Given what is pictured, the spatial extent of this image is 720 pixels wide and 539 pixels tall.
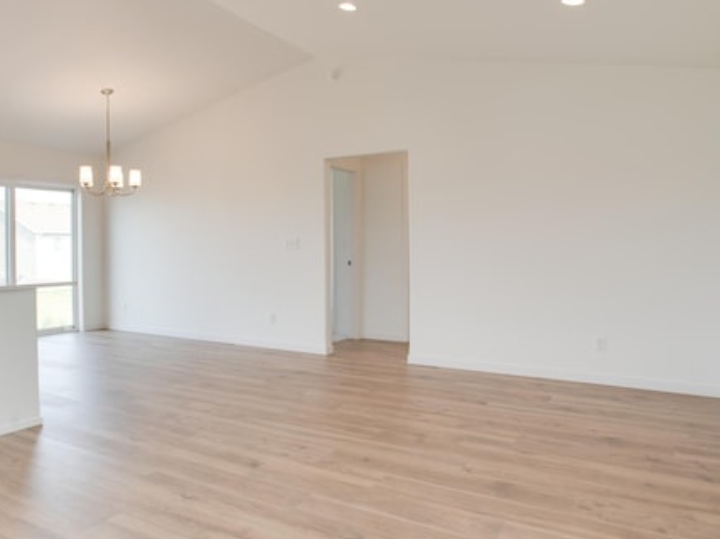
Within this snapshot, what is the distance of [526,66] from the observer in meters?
5.29

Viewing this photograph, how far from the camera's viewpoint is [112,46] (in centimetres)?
512

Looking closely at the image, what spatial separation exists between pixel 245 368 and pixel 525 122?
3390 millimetres

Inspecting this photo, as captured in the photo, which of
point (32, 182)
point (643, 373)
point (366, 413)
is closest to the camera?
point (366, 413)

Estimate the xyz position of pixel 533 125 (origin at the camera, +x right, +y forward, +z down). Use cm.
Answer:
(148, 531, -124)

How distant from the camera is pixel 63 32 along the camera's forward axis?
472cm

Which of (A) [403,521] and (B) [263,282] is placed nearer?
(A) [403,521]

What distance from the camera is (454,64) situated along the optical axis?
559 cm

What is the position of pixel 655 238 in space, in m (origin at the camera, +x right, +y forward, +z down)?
(2.30, 4.93, -0.24)

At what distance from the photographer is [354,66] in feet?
20.0

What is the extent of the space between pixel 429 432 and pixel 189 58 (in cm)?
419

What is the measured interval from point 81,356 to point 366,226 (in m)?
3.72

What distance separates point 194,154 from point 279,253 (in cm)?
181

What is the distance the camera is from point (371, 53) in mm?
5699

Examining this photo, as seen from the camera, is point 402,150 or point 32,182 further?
point 32,182

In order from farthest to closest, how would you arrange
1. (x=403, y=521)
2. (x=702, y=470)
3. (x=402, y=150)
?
(x=402, y=150), (x=702, y=470), (x=403, y=521)

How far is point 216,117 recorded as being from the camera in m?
7.07

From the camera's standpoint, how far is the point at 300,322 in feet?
21.6

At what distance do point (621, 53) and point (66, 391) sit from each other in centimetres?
504

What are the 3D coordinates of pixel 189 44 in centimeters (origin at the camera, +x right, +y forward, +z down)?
(-159, 539, -209)

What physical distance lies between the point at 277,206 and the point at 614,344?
3.66 m

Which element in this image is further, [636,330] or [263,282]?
[263,282]

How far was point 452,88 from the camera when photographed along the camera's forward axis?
562 centimetres
